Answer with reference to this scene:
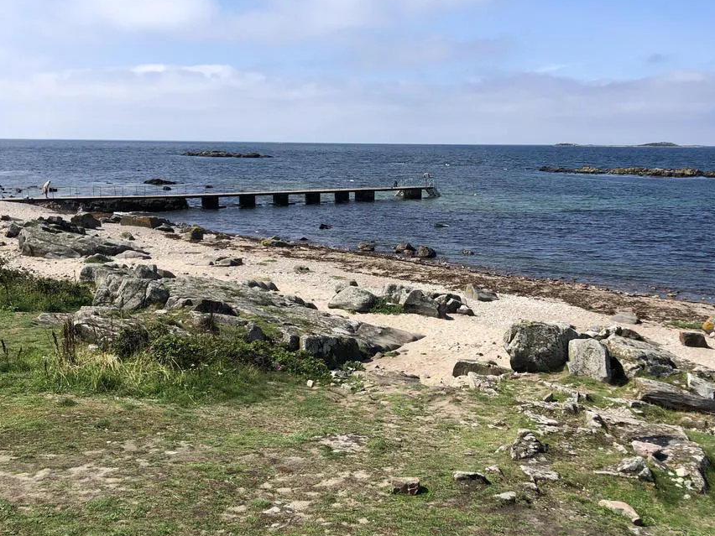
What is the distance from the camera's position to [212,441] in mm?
9435

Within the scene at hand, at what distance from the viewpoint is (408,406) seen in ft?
39.0

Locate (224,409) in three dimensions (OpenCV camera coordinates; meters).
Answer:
(-2.22, 2.38, 10.99)

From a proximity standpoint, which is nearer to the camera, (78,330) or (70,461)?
(70,461)

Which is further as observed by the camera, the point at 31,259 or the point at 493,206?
the point at 493,206

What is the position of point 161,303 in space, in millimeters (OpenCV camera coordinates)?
(-4921, 885, 16552)

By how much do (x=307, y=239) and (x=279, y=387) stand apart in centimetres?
3534

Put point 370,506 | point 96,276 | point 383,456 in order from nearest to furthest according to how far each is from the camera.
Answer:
point 370,506, point 383,456, point 96,276

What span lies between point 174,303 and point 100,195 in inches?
2061

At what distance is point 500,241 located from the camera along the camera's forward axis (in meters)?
45.4

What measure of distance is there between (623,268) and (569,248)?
684 centimetres

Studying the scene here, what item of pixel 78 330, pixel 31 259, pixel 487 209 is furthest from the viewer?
pixel 487 209

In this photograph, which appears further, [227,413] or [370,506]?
[227,413]

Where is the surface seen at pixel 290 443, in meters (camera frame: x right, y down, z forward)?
(-0.96, 2.55, 9.49)

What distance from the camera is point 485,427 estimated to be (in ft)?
35.8

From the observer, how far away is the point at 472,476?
842 cm

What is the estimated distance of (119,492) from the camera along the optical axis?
24.7ft

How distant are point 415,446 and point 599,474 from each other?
8.76 feet

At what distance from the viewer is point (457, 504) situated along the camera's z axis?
7.76m

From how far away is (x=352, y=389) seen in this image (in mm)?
12786

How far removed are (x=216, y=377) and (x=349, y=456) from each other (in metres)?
3.92

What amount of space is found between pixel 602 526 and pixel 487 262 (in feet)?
102

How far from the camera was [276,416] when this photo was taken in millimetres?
10895
